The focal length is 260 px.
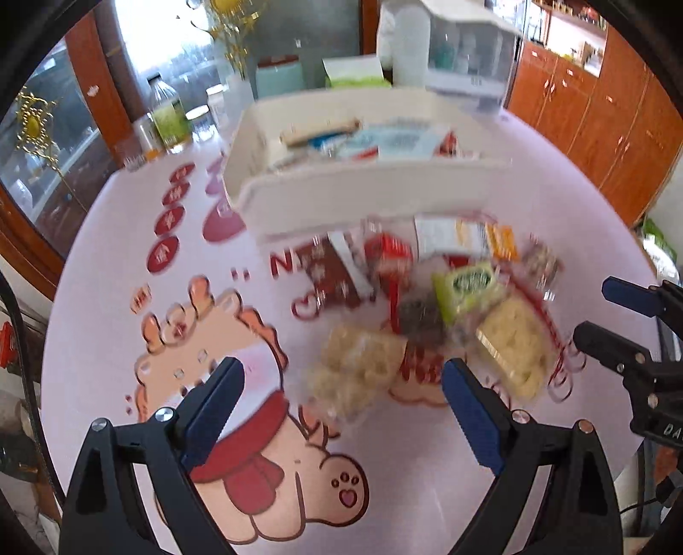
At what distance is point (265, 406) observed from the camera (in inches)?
7.72

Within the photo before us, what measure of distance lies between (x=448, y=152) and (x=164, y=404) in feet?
1.429

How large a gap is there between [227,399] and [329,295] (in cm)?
15.2

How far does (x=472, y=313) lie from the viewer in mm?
213

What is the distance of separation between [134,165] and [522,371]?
2.545 ft

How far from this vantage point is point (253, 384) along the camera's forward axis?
206 millimetres

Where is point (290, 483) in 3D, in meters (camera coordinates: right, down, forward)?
(-0.039, 0.153, 0.163)

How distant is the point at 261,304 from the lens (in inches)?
9.61

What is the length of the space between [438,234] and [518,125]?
0.563m

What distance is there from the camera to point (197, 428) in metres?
0.066

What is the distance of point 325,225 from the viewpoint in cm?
28.0

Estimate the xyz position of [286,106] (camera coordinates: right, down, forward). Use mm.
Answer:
(-85, -292, 342)

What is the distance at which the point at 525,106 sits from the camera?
127.7 centimetres

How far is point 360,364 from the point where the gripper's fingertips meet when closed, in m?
0.058

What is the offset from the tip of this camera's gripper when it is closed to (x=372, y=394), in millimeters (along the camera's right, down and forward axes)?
(25, 42, 49)

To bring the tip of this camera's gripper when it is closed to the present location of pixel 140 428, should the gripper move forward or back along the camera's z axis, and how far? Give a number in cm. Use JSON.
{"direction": "back", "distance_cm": 7.5}

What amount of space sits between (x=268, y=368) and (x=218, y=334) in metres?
0.062

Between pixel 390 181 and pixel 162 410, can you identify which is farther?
pixel 390 181

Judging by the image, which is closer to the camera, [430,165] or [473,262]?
[430,165]

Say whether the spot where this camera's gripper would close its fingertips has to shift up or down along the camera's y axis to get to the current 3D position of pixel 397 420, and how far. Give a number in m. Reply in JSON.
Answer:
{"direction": "down", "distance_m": 0.070}

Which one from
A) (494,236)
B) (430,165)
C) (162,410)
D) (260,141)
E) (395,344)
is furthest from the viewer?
(260,141)

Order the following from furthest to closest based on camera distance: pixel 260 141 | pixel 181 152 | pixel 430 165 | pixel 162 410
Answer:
pixel 181 152 → pixel 260 141 → pixel 430 165 → pixel 162 410

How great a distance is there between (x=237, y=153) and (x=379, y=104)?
25.6 cm

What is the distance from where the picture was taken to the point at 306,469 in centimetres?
16.9

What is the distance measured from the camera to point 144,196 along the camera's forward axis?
1.206 feet

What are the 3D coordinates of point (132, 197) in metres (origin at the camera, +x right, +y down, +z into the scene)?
(-0.408, -0.180, 0.373)

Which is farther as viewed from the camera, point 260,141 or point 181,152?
point 181,152
